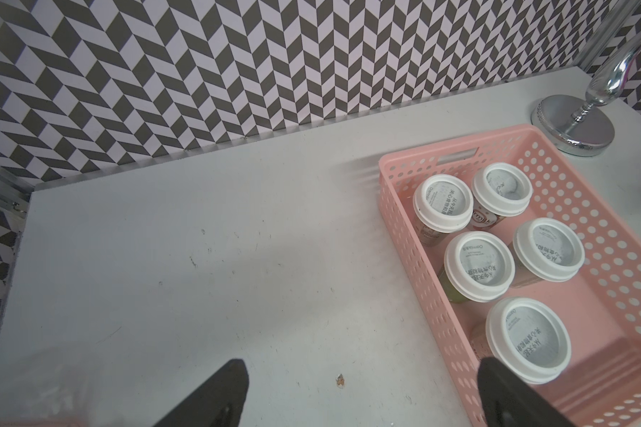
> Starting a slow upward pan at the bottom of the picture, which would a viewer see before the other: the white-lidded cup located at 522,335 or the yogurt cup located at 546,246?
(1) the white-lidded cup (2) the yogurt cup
1
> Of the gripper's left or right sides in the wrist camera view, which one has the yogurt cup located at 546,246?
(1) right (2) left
1
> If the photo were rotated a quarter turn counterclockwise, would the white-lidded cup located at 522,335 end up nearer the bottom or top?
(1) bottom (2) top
2
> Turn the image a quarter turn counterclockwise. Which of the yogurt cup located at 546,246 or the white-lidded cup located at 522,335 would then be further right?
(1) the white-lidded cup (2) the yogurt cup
1
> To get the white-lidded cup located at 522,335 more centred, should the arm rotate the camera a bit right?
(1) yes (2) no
1
